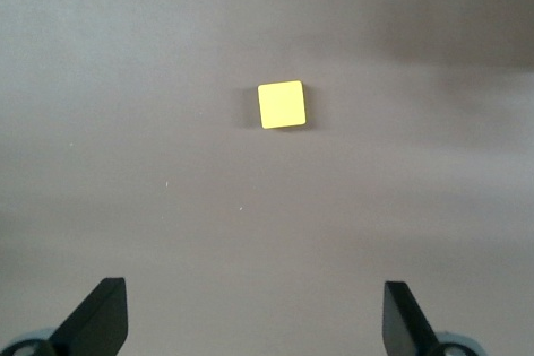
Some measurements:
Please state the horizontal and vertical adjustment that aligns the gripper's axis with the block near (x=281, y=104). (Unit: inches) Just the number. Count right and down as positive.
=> (+0, -2)
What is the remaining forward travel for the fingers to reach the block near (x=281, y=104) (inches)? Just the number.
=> 13
